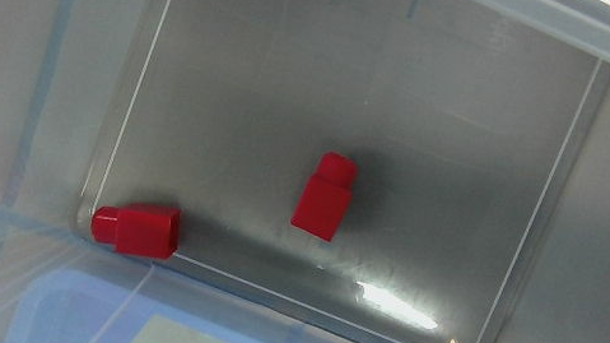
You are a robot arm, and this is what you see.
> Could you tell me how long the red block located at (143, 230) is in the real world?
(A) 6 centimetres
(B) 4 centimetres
A
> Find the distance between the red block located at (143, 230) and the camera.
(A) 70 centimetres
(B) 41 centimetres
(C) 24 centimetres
B
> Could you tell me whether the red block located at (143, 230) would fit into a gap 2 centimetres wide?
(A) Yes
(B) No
B
